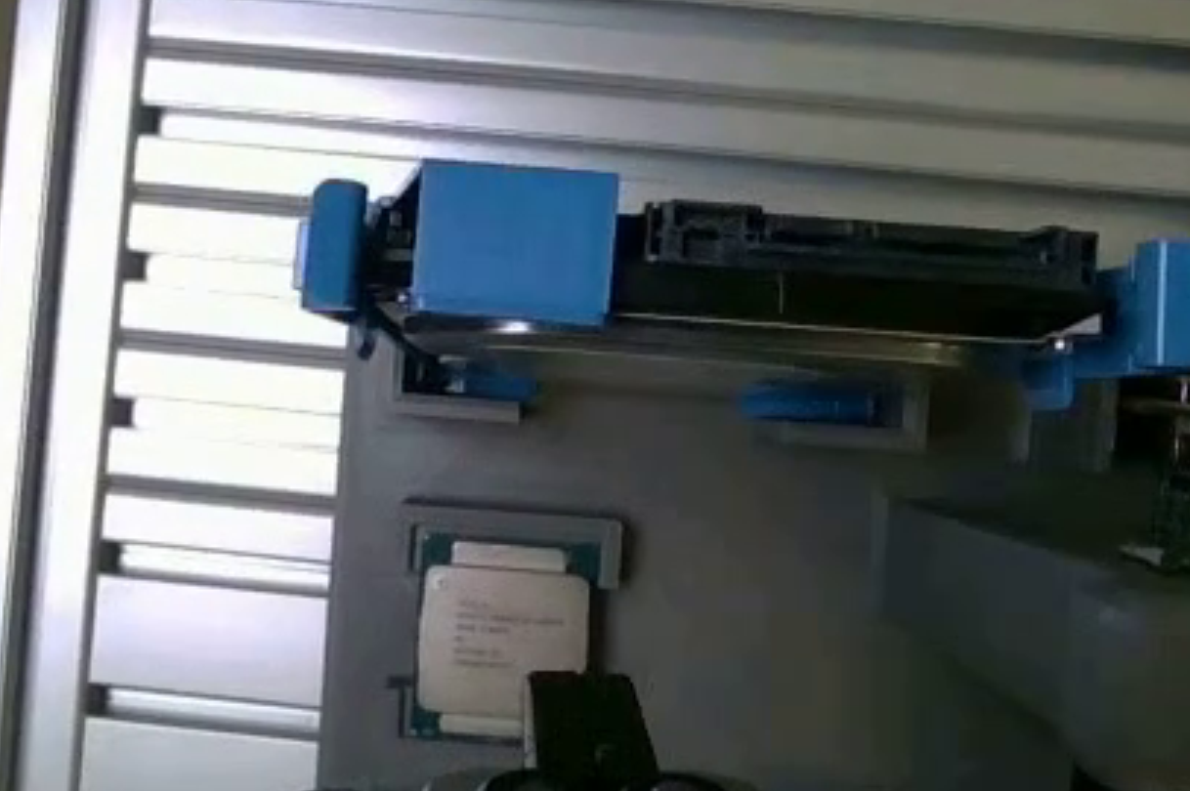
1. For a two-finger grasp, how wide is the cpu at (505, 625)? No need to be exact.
43 mm.
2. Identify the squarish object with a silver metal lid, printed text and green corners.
It is a computer processor (CPU).
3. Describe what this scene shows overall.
A computer processor rests in a grey holder on a grey surface, with a dark gripper part at the bottom edge of the view. Above it is a long black component with blue parts at its ends. Slotted silver metal panels run along the left and top.
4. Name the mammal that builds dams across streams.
The beaver.
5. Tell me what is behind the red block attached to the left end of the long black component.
That block is blue, not red; slotted silver metal is behind it.
